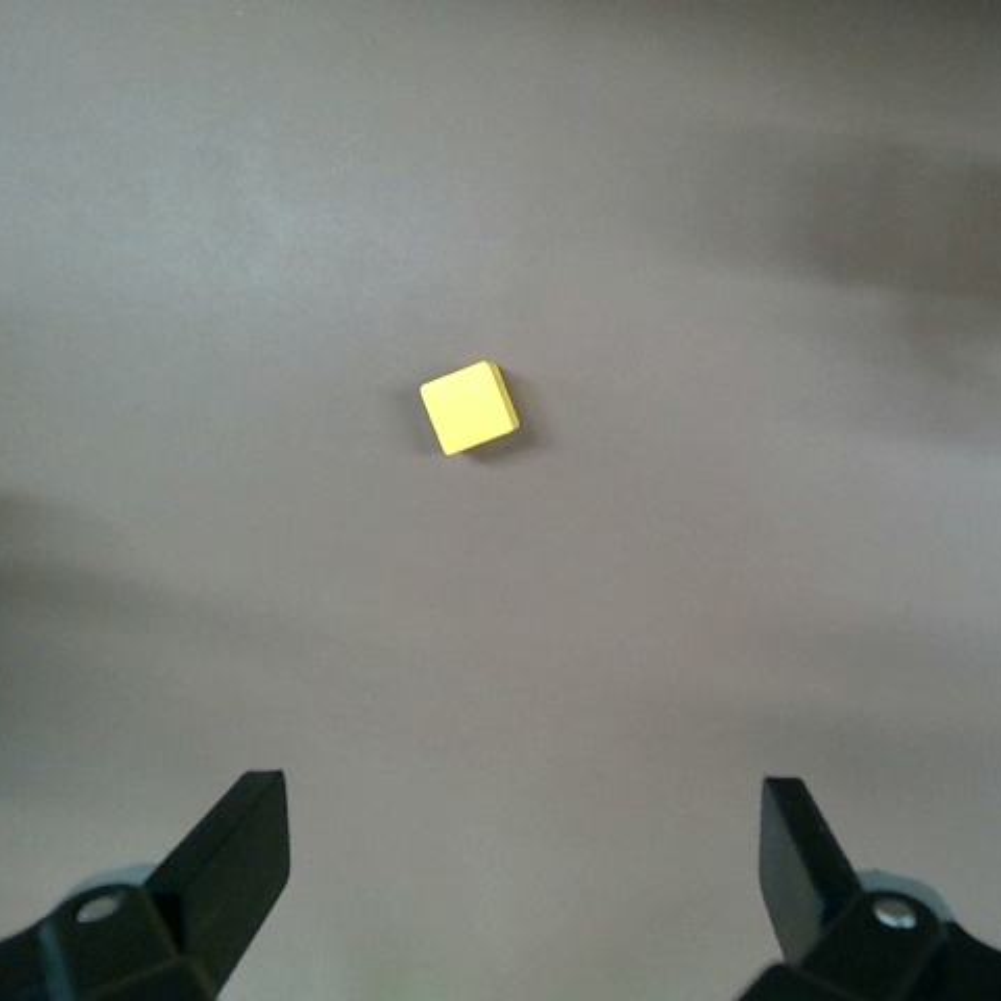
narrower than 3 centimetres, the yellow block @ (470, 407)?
No
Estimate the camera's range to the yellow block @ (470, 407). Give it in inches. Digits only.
20.9
